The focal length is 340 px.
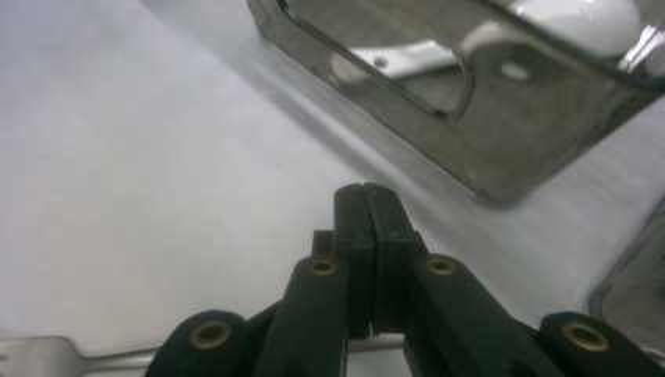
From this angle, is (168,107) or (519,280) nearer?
(519,280)

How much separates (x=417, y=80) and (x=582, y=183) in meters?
0.078

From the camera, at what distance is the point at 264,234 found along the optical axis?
0.137m

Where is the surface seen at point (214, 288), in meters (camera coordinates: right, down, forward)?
(-0.045, 0.038, 0.131)

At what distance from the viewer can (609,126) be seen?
0.076m

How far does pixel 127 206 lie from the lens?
14.7 cm

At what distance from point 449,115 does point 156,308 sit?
128 millimetres

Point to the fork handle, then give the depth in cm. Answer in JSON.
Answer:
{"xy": [101, 358], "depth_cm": 12.5}

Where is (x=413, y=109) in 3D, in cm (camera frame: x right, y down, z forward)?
(2.9, -2.8, 12.0)

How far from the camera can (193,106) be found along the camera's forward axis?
0.164 meters

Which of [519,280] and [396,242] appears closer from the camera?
[396,242]

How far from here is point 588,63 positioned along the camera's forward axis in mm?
64

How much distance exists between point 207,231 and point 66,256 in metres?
0.061

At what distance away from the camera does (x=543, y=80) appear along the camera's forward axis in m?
0.073

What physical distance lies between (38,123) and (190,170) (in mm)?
88

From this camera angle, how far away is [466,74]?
8.9cm

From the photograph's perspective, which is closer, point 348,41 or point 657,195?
point 657,195

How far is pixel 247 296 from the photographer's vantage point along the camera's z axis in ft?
0.423
